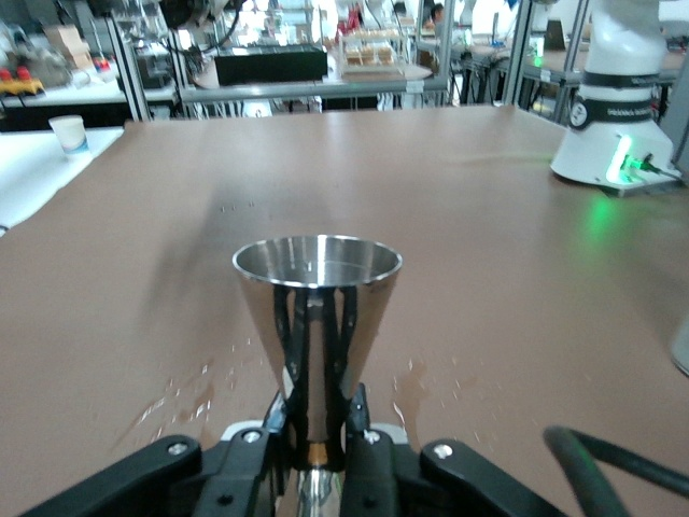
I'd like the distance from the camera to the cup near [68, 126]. 94.7 cm, roughly.
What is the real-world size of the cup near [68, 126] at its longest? It's 9.2 cm long.
